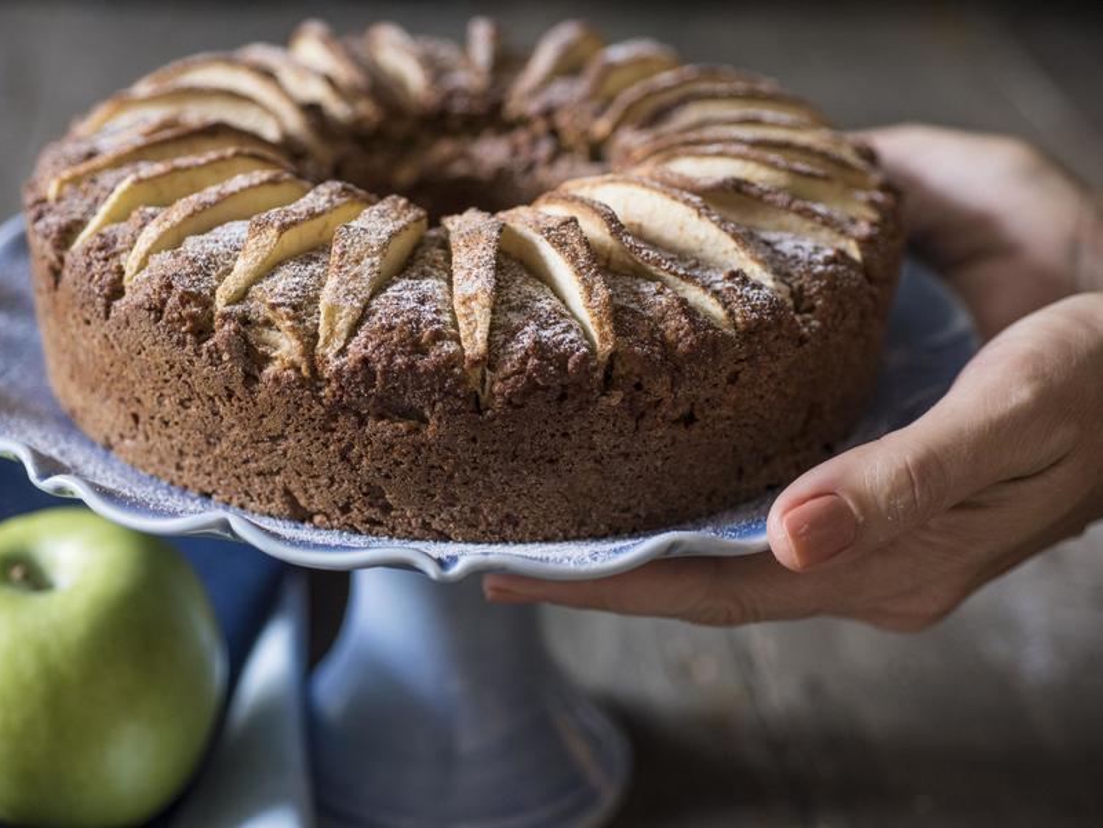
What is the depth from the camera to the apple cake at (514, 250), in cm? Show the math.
Edge pixels: (33, 283), (896, 283)
Actual size across the line of sight ≈ 21.8 cm
Apparent size = 896 - 33 = 863 px
Focal length ≈ 2260 px
Distance = focal length * actual size / apparent size = 2260 * 21.8 / 863 = 57.1 cm
